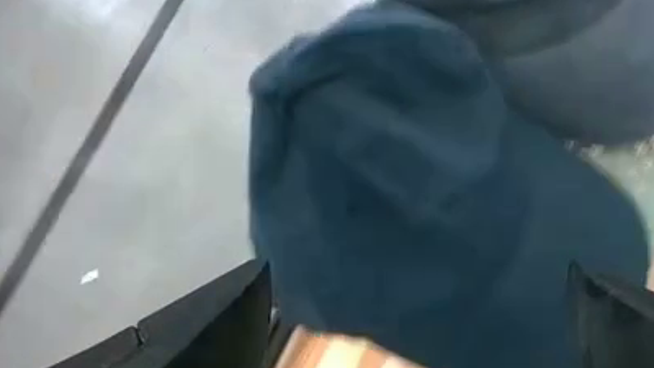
| the surface at (219, 226) ↔ the dark cap at (421, 200) distance | 141cm |
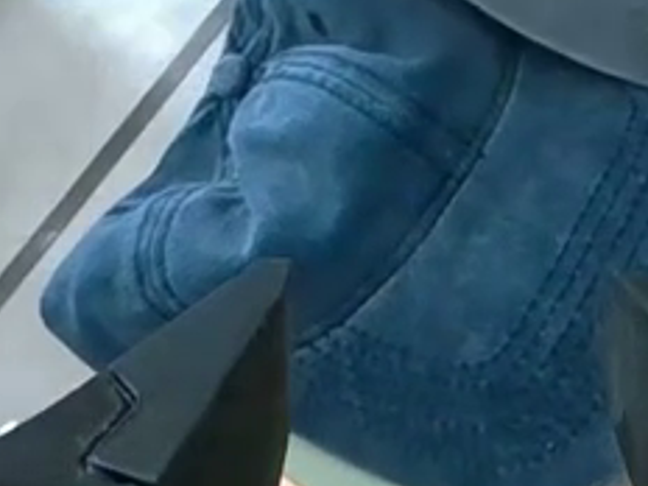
| the surface at (546, 347) ↔ the denim hat at (498, 241) distance | 3cm |
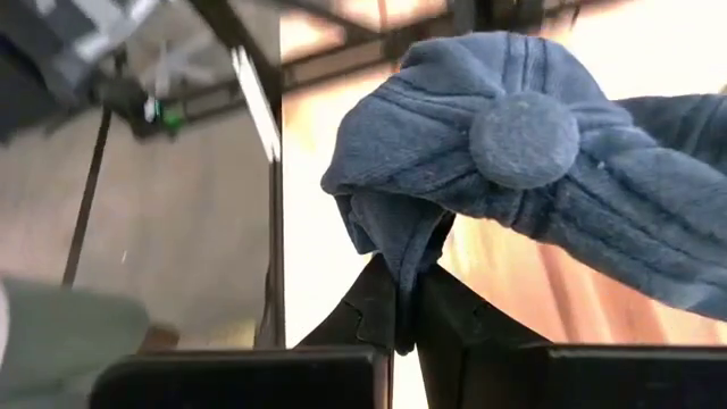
| the hat at (534, 170) ↔ the surface at (377, 126) distance | 3cm |
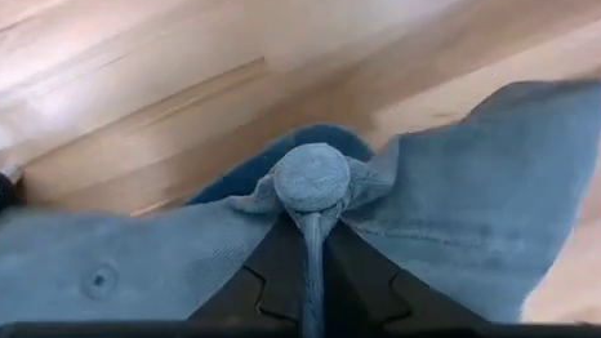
| the surface at (352, 245) ↔ the top button at (312, 174) distance | 2cm |
